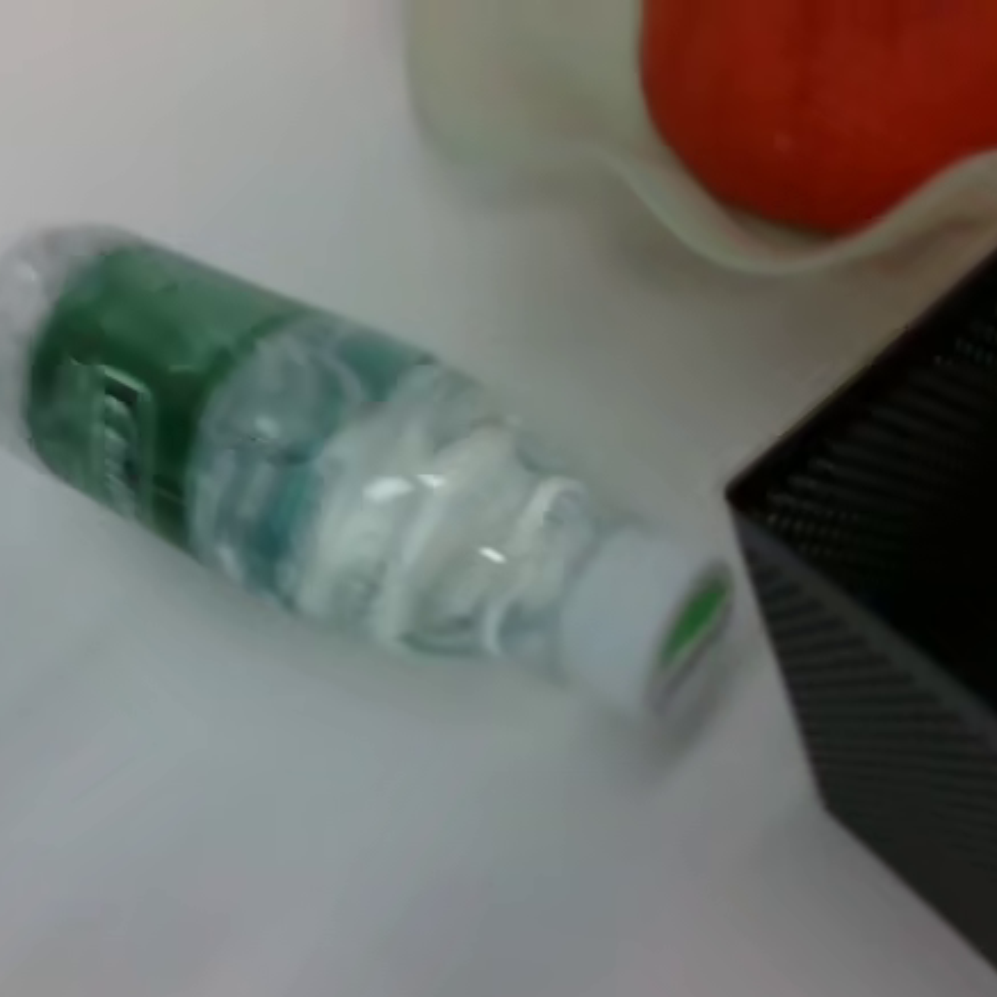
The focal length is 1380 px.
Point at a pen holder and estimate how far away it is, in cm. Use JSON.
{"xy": [941, 687], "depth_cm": 14.9}
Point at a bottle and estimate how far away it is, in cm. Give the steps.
Position in the image: (304, 477)
Opposite edges: (293, 612), (406, 345)
Size in pixels = √((406 − 293)² + (612 − 345)²) = 290 px
True size ≈ 5.7 cm
Distance = focal length × true size ÷ size in pixels = 1380 × 5.7 ÷ 290 = 27.1 cm
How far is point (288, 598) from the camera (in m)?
0.273
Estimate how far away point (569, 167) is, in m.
0.343
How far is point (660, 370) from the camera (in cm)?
30.4
